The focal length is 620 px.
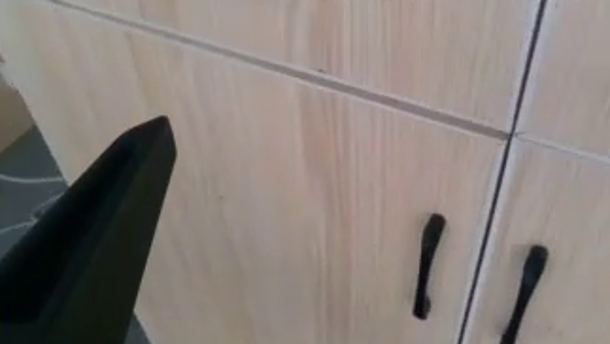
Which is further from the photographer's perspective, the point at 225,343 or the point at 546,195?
the point at 225,343

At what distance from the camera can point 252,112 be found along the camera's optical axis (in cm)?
40.5

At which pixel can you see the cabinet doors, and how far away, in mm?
(395,256), 454 mm

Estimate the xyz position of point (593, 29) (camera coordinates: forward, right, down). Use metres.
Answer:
(0.251, 0.124, -0.061)

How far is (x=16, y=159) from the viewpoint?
1.48 metres

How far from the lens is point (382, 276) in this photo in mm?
484

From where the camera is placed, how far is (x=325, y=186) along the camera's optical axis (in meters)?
0.43

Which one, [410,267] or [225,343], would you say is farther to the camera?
[225,343]

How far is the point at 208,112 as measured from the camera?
1.406 feet

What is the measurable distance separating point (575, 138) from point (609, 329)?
0.18m

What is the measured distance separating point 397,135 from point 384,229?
0.10 meters

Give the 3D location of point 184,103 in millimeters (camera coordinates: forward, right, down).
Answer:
(433, -81, -47)

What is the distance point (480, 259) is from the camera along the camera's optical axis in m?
0.41

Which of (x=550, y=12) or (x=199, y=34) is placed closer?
(x=550, y=12)

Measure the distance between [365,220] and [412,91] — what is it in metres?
0.14

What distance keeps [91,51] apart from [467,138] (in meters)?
0.27

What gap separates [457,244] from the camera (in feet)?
1.34

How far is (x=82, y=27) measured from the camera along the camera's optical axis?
16.68 inches
